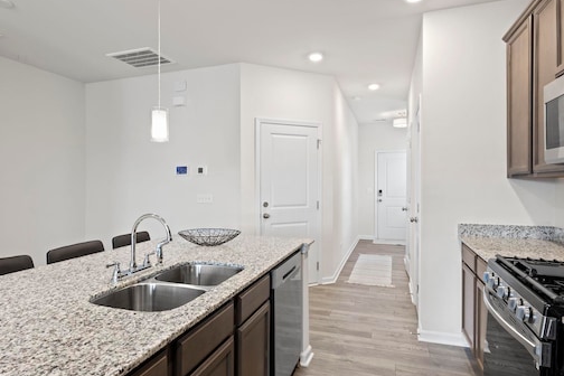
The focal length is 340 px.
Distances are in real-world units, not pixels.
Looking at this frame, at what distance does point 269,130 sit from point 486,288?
2989 millimetres

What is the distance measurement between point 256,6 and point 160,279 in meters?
2.24

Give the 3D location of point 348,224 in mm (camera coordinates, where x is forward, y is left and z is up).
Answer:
(6522, -1243, -677)

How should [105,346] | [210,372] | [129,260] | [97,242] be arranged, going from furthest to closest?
[97,242]
[129,260]
[210,372]
[105,346]

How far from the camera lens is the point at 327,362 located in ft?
8.76

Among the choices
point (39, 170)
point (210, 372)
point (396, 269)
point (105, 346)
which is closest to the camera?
point (105, 346)

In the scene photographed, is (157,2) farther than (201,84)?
No

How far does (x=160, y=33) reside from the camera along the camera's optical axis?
10.7 ft

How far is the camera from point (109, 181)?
15.7 ft

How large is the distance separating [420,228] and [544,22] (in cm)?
173

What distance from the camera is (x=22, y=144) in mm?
4024

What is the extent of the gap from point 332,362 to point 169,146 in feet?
10.6

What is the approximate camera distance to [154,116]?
7.74ft

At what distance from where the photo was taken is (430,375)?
99.3 inches

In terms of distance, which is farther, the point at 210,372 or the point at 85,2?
the point at 85,2

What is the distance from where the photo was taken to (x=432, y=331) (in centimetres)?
300

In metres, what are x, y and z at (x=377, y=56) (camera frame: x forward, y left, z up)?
(3.91, -1.09, 1.51)

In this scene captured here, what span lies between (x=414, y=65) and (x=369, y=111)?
2.90 m

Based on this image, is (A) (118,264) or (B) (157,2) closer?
(A) (118,264)

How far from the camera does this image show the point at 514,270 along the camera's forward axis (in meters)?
1.69

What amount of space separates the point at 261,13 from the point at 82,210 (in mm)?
3829

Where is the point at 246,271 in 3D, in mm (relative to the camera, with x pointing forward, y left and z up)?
(1815, 189, -438)

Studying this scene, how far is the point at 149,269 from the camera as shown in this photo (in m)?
1.81
